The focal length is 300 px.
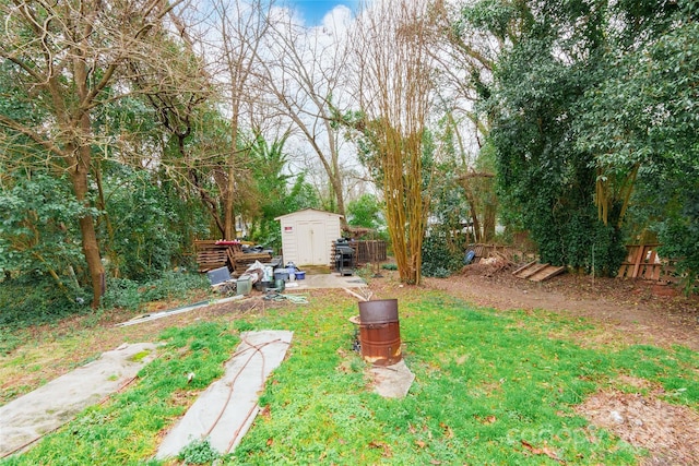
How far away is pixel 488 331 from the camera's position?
462 centimetres

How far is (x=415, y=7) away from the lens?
22.3ft

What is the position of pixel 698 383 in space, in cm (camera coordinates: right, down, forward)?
(352, 152, 306)

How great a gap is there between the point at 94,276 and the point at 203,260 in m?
3.50

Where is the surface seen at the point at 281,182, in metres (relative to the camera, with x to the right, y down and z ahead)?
(-3.65, -2.68, 16.19)

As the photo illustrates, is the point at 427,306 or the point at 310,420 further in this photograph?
the point at 427,306

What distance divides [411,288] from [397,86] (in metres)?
4.89

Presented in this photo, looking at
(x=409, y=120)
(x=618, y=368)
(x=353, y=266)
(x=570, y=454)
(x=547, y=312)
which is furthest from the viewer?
(x=353, y=266)

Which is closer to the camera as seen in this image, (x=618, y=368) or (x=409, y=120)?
(x=618, y=368)

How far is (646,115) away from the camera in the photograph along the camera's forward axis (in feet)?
15.0

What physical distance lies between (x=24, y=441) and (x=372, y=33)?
8.31 metres

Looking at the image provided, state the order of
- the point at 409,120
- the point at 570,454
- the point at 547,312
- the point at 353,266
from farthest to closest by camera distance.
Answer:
the point at 353,266, the point at 409,120, the point at 547,312, the point at 570,454

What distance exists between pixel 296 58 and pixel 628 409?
46.9 feet

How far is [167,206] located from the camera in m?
9.98

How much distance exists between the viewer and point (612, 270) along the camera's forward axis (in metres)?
8.15

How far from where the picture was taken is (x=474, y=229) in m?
13.0

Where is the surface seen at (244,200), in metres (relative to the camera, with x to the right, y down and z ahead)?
(-4.96, -1.54, 14.27)

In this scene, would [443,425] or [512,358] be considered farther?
[512,358]

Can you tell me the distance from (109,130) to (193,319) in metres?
5.07

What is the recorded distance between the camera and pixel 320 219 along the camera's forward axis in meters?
11.9

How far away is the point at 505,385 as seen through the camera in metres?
3.07

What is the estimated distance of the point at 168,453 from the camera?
2.19 m

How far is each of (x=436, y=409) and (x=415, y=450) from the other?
0.50 m
